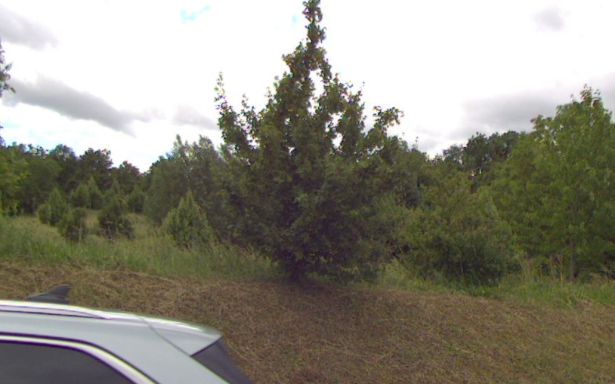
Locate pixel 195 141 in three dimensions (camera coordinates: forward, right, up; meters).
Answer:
(74.97, -11.07, 4.72)

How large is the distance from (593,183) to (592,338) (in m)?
4.92

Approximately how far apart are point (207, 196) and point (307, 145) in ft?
207

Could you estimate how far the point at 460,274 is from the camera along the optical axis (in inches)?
494

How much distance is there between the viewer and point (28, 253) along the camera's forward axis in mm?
8024

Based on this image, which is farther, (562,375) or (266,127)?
(562,375)

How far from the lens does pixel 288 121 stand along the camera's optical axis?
9701 millimetres

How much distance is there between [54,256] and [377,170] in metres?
3.75

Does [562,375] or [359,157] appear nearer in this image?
[359,157]

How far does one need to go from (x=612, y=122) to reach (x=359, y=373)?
15832mm

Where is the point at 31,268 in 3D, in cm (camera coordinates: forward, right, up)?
(773, -288, -77)

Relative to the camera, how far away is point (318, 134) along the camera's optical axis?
977 cm

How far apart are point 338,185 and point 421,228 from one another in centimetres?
411

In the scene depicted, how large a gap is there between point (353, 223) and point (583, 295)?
19.5ft

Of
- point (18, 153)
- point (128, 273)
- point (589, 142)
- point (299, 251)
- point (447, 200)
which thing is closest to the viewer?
point (128, 273)

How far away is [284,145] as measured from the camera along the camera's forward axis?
970 centimetres

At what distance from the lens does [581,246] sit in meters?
15.9

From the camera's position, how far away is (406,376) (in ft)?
8.95

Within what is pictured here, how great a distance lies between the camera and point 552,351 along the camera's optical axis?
10.3 m

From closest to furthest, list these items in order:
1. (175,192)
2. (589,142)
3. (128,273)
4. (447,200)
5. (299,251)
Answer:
(128,273)
(299,251)
(447,200)
(589,142)
(175,192)

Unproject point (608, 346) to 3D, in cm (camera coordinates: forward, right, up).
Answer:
(1122, 463, -228)

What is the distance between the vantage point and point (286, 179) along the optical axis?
9.51m

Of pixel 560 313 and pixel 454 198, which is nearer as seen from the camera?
pixel 560 313
